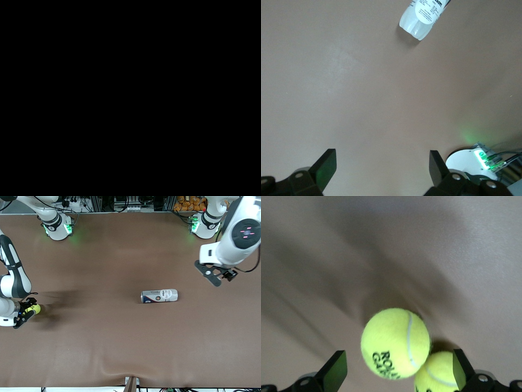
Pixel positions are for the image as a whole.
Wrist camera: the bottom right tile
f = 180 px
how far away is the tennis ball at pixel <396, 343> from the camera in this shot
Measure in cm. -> 14.6cm
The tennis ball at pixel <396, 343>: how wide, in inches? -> 2.4in
